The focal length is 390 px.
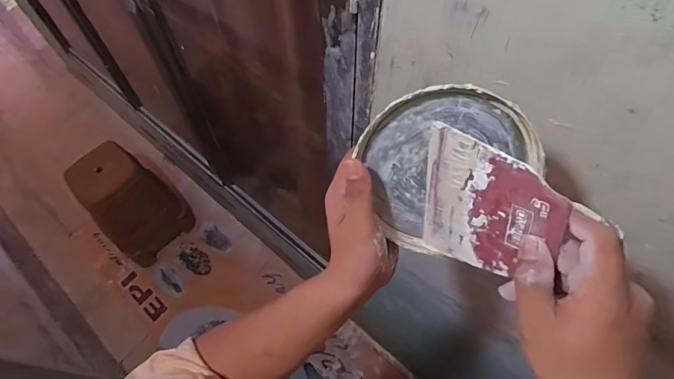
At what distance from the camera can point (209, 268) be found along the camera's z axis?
1950 mm

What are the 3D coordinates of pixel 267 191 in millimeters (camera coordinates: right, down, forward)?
(-418, 11, 2301)

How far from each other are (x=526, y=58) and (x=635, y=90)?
91 millimetres

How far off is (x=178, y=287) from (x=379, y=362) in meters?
1.003

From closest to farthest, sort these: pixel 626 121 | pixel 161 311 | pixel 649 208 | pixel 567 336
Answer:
pixel 567 336, pixel 626 121, pixel 649 208, pixel 161 311

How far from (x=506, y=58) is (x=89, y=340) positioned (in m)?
2.160

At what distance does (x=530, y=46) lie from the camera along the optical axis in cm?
38.1

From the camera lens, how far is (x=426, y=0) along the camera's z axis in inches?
16.39

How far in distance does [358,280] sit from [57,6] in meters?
2.676

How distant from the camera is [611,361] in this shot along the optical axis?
10.04 inches

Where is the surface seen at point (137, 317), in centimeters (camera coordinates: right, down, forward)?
(-95.5, 60.7, 184.8)

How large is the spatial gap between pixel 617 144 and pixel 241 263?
1.834 m

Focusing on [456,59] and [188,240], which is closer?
[456,59]

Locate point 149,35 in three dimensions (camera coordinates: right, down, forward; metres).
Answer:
(-0.538, -0.441, 1.066)

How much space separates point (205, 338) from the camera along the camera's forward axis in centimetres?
43.6

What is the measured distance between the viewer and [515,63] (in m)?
0.405

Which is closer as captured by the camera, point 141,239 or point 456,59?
point 456,59

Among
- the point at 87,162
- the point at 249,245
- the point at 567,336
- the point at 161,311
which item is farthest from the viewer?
the point at 249,245

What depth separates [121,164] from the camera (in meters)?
1.674

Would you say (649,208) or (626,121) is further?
(649,208)

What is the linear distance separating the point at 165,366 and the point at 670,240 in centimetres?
53.2

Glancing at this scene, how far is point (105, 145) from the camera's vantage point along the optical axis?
1.644m

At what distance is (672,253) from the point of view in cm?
44.4
